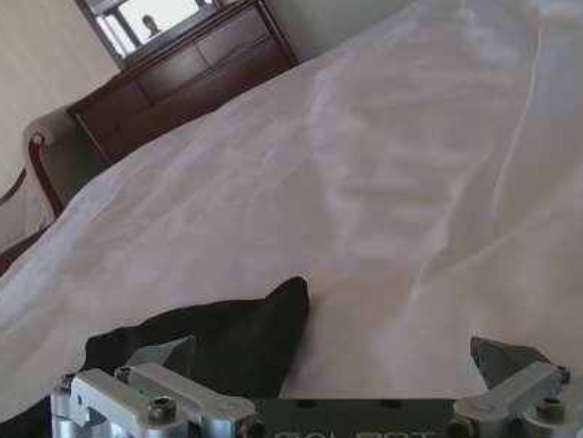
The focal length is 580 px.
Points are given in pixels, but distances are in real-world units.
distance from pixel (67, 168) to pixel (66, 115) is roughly 0.28 m
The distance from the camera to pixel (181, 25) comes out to 3.28 m.
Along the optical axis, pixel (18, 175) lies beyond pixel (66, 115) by 0.62 m.
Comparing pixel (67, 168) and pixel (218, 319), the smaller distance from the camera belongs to pixel (218, 319).
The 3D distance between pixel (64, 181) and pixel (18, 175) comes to 0.84 m.
